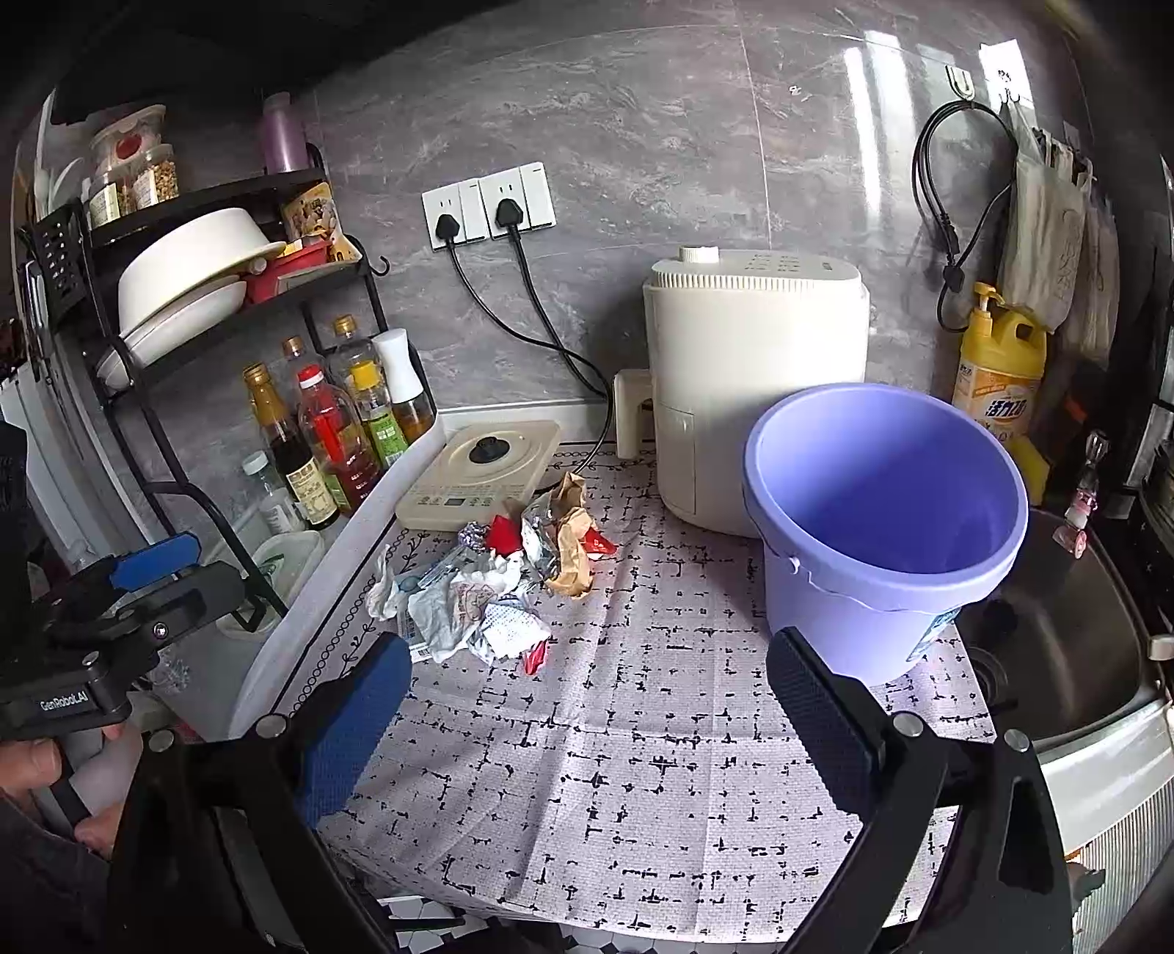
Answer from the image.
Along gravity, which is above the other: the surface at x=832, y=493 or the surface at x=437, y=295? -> surface at x=437, y=295
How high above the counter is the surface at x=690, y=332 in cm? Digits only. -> 21.0
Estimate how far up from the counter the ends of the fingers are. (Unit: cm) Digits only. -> 20.8
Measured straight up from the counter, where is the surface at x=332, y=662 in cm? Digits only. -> 0.0
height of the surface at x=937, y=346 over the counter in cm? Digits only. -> 14.4
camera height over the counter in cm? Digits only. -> 31.4
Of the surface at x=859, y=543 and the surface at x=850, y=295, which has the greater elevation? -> surface at x=850, y=295
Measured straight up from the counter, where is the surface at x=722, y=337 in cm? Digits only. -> 20.9
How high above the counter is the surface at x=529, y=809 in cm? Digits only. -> 0.0
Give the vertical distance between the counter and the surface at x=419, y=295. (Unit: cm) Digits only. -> 24.5
